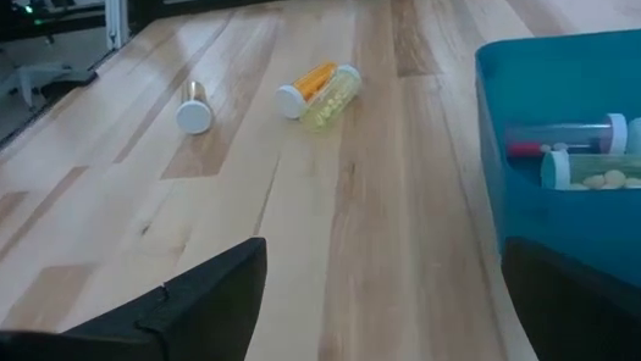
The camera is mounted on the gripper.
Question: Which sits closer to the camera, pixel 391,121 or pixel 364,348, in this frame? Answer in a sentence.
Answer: The nearer one is pixel 364,348.

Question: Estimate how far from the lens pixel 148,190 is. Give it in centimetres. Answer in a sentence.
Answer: That's 29.0 cm.

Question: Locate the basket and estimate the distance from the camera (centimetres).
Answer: 617,226, 13.6 cm

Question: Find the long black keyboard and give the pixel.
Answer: I can't tell, because I don't see any long black keyboard.

